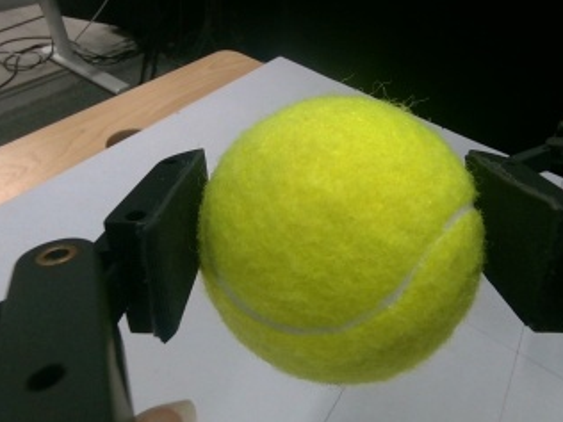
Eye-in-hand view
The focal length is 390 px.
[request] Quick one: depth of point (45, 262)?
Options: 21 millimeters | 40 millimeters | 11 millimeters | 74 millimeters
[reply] 74 millimeters
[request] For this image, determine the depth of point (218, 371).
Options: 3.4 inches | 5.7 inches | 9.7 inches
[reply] 9.7 inches
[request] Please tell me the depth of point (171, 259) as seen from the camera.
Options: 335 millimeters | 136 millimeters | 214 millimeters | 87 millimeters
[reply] 87 millimeters
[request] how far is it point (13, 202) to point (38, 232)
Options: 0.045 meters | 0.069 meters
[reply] 0.045 meters
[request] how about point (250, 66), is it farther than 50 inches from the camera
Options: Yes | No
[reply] No
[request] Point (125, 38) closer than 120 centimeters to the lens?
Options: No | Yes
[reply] No
